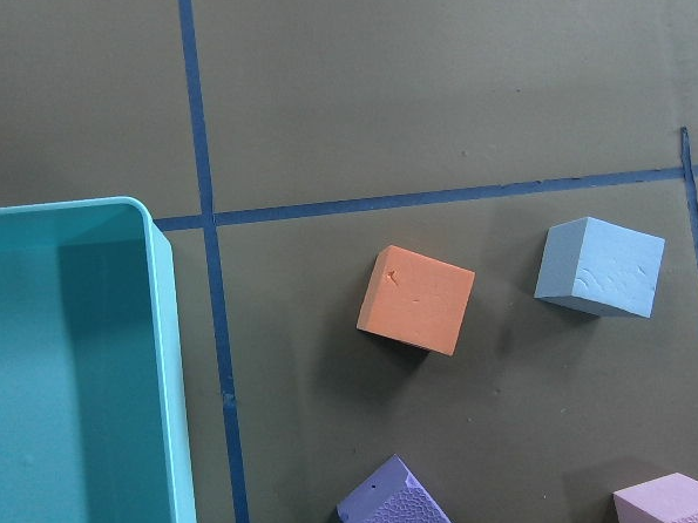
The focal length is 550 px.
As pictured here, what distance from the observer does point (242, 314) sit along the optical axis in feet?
1.346

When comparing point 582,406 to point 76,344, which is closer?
point 76,344

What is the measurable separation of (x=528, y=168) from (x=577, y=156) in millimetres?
45

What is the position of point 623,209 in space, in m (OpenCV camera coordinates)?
(0.229, -0.044, 0.453)

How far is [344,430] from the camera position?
412 mm

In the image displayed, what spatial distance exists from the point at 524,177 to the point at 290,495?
1.014 ft

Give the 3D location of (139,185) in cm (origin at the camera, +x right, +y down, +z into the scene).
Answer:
(-15.6, -5.6, 40.9)

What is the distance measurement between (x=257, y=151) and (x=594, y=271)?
263 mm

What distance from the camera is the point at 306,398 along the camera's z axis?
411 millimetres

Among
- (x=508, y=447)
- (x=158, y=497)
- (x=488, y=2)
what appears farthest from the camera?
(x=488, y=2)

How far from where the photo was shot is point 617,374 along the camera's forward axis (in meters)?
0.441

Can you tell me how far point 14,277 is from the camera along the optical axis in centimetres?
39.3

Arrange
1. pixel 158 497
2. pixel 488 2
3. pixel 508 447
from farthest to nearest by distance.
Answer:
pixel 488 2, pixel 508 447, pixel 158 497

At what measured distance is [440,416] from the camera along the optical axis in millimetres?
421

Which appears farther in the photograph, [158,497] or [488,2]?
[488,2]

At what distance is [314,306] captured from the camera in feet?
1.368

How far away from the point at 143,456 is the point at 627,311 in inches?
14.25

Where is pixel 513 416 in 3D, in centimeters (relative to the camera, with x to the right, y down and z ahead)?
(13.0, 12.3, 42.8)

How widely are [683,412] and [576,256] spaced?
0.180m

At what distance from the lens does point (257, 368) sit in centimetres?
40.8

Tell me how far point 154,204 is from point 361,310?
174mm

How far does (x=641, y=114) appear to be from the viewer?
46.2cm

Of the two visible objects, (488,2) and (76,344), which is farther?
(488,2)
